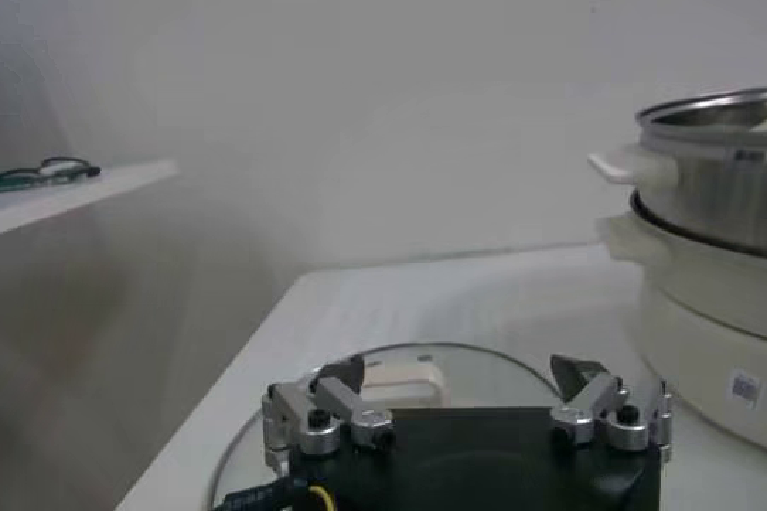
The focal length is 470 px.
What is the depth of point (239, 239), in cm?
74.5
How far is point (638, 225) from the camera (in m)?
0.371
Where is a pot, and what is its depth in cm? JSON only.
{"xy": [752, 164], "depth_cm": 26.6}
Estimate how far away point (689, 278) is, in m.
0.329
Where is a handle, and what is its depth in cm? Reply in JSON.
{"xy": [633, 166], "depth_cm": 33.2}
